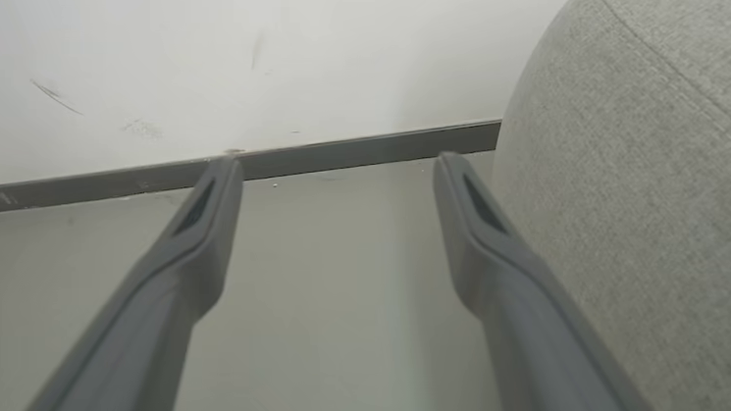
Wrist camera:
the spot at (x=78, y=300) z-depth (m) = 0.579
the spot at (x=261, y=385) z distance from camera (m) = 0.490
the spot at (x=417, y=332) depth (m) = 0.520
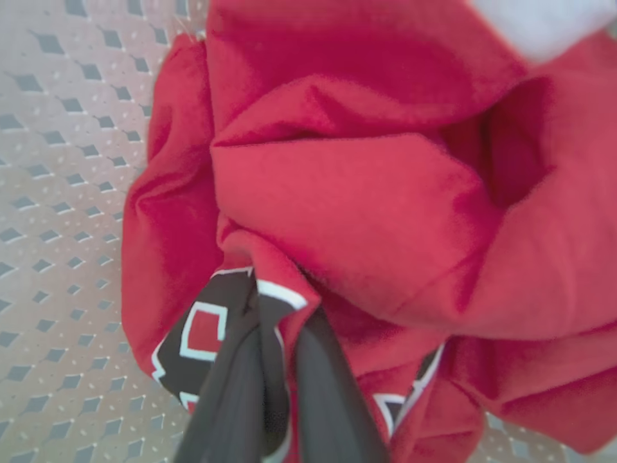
the spot at (x=47, y=63) z-depth (m) = 0.110
the spot at (x=6, y=32) z distance from camera (m) = 0.093
the spot at (x=46, y=114) depth (m) = 0.120
